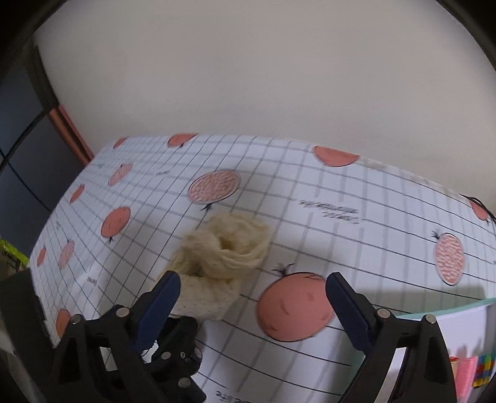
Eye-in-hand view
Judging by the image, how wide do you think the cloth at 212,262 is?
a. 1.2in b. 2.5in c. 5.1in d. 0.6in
b
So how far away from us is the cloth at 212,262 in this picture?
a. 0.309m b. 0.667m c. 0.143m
c
